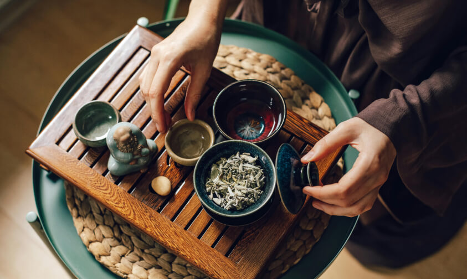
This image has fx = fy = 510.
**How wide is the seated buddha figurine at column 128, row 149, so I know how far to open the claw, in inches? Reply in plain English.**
The seated buddha figurine at column 128, row 149 measures 2.4 inches across.

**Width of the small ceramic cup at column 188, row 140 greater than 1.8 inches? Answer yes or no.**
Yes

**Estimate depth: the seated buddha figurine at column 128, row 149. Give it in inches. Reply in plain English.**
The seated buddha figurine at column 128, row 149 has a depth from the camera of 24.2 inches.

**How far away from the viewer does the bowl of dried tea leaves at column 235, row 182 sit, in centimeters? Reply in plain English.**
The z-distance from the camera to the bowl of dried tea leaves at column 235, row 182 is 61.0 centimeters.

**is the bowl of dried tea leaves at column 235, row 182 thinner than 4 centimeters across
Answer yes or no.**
No

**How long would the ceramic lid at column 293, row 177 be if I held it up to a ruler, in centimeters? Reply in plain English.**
The object referred to as the ceramic lid at column 293, row 177 is roughly 8.1 centimeters long.

